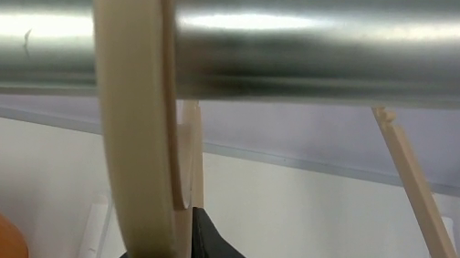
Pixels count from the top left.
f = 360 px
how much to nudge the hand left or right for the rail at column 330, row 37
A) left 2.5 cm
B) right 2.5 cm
B)
